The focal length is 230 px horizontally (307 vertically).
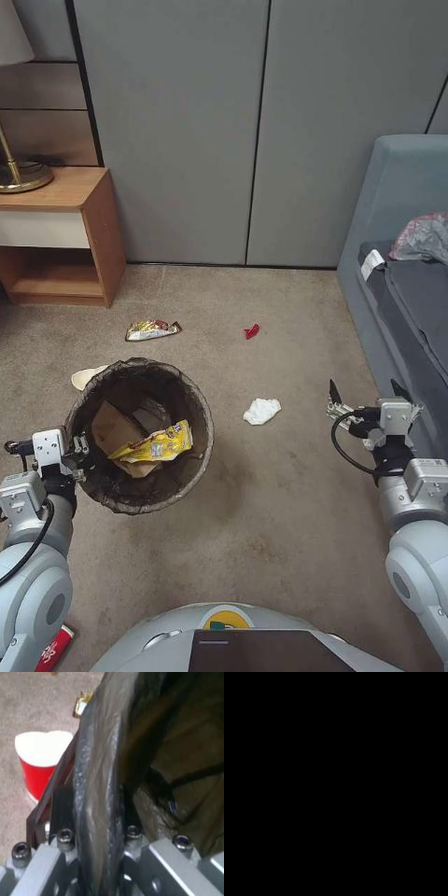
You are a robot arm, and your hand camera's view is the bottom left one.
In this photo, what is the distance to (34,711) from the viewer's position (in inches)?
29.28

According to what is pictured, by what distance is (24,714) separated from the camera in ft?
2.38

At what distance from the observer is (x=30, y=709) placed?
2.447 ft

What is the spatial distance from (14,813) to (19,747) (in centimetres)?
12.6

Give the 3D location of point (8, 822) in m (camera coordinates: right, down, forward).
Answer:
(-0.241, 0.068, 0.516)

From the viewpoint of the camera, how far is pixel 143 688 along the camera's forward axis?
121 millimetres

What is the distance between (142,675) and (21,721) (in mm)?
673

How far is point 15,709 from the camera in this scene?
728 mm

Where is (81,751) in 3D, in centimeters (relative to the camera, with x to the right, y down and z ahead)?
(-1.6, -1.3, 12.5)

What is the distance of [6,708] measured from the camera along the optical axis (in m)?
0.72

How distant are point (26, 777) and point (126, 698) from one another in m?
0.47

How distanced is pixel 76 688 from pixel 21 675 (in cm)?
21.7

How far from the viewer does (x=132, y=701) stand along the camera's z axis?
11.0cm

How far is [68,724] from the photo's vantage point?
2.420 ft

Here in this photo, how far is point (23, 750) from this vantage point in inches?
19.22

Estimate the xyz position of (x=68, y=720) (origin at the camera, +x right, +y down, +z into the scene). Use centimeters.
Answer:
(-14.1, -15.6, 75.0)
